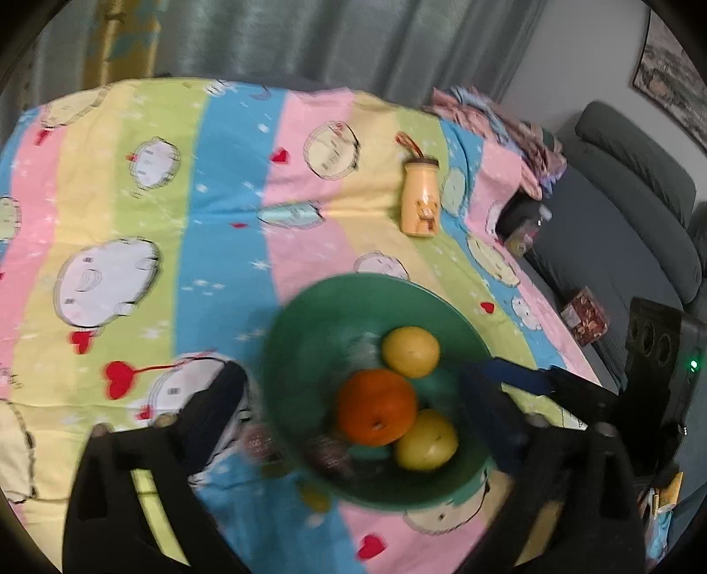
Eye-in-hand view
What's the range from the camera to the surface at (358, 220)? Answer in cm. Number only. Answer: 45.6
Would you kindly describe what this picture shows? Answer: A black gripper is over a table with a colourful striped cartoon cloth, where a green bowl of fruit and a yellow-orange bottle sit, with a dark sofa and grey curtains behind.
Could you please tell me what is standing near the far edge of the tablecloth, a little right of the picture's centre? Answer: A yellow-orange bottle with a dark lid
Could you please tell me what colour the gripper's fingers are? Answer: Black
